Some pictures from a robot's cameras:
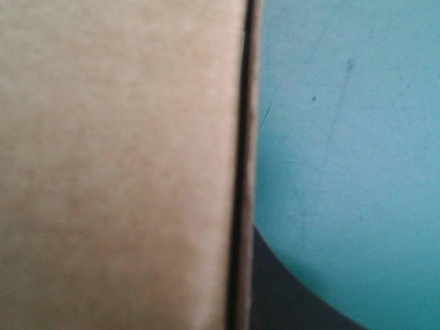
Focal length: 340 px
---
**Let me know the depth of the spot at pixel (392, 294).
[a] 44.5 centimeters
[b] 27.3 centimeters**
[b]

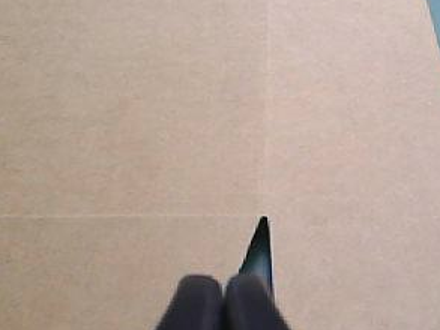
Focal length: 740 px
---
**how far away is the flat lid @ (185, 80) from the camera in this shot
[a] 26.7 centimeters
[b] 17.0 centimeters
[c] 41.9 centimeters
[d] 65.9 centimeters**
[c]

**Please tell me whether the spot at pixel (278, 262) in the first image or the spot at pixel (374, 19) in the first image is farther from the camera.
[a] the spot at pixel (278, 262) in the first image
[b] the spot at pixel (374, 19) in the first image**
[b]

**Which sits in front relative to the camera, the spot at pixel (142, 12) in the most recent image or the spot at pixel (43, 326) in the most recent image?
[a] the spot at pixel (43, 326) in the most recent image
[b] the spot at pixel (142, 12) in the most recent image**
[a]

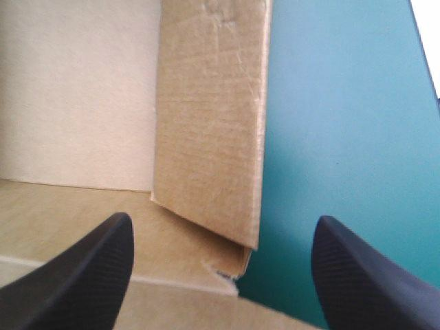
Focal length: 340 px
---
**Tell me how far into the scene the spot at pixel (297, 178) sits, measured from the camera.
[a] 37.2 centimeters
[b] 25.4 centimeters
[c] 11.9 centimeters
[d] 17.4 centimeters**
[b]

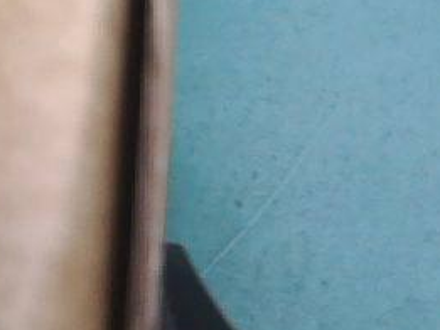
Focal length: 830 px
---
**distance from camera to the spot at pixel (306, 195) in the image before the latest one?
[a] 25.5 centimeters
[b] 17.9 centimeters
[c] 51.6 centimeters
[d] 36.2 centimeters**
[a]

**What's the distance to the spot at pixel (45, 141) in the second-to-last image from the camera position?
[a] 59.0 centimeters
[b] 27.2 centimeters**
[b]

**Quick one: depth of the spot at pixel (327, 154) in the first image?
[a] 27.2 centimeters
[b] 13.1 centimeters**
[a]

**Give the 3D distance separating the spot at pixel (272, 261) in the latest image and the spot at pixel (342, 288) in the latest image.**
2.0 centimeters.

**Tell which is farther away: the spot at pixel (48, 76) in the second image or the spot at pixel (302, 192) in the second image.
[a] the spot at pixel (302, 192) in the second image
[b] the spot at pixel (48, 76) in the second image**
[b]

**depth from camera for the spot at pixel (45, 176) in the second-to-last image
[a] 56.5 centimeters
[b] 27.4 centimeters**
[b]

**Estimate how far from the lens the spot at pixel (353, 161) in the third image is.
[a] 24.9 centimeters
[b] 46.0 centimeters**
[a]

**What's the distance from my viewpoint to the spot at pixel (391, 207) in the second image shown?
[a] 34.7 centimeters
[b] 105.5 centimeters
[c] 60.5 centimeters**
[a]

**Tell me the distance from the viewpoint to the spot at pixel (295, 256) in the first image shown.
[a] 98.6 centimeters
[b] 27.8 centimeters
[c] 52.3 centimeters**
[b]

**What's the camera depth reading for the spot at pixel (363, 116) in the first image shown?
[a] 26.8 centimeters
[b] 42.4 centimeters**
[a]

